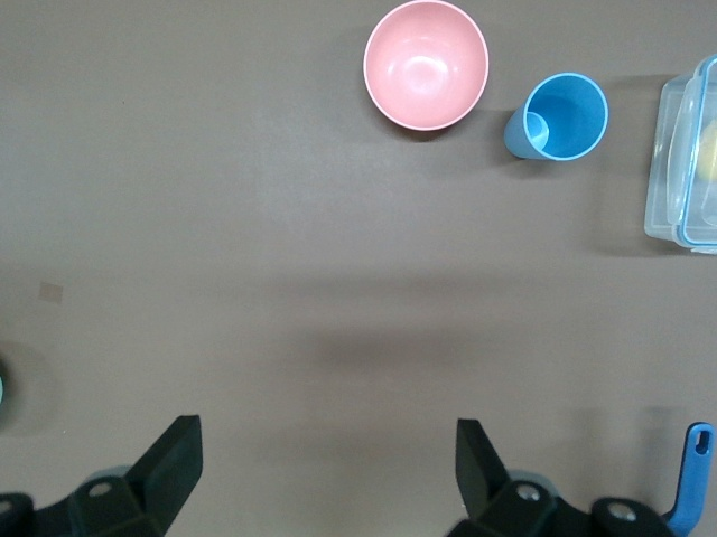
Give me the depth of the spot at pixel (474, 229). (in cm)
~53.9 cm.

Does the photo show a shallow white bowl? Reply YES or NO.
NO.

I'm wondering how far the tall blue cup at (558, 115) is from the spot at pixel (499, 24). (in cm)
~13.1 cm.

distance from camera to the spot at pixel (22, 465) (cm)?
~59.0 cm.

